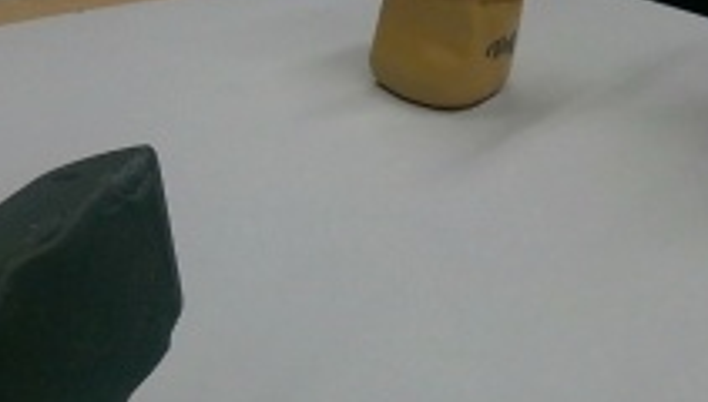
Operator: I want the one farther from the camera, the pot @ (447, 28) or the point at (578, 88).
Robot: the point at (578, 88)
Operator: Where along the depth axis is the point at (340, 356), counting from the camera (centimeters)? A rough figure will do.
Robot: 23 cm
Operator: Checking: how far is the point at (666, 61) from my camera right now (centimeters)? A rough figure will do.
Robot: 48 cm
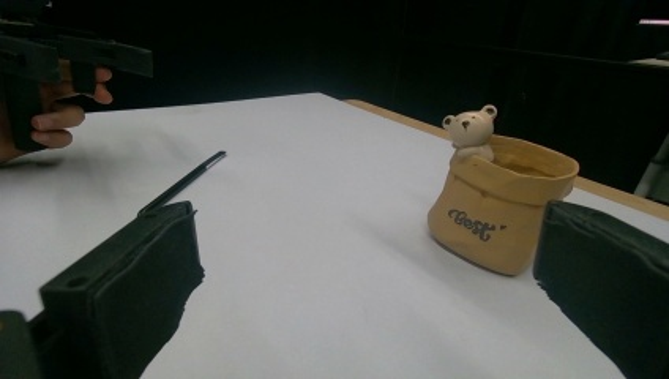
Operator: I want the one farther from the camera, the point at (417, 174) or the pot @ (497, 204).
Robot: the point at (417, 174)
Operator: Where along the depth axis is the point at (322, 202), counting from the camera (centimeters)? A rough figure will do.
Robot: 32 cm
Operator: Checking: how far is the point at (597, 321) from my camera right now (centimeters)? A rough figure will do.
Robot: 7 cm
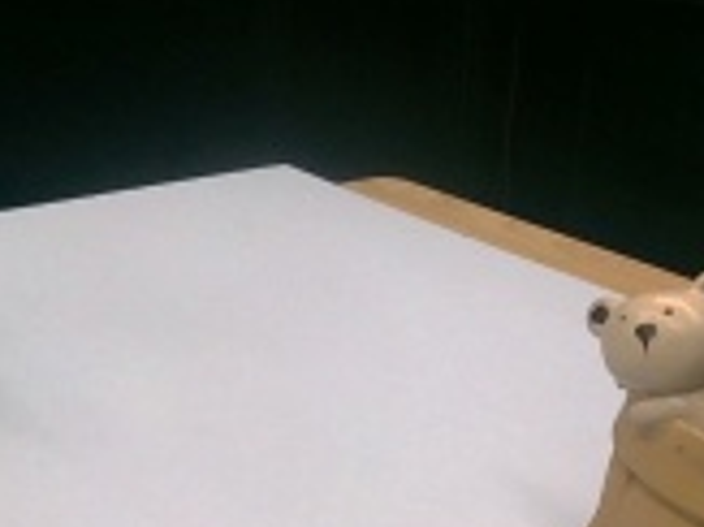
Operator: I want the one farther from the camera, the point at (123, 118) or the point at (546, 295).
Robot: the point at (123, 118)
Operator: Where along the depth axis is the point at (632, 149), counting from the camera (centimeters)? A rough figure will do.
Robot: 155 cm
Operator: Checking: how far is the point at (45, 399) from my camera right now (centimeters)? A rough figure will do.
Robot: 37 cm
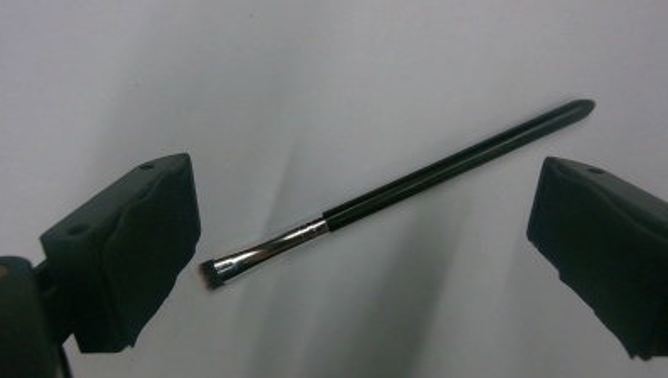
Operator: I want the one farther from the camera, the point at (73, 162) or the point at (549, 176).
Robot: the point at (73, 162)
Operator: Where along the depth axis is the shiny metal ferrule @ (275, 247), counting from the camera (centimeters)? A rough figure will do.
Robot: 13 cm
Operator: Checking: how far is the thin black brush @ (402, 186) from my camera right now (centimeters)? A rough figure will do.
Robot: 13 cm
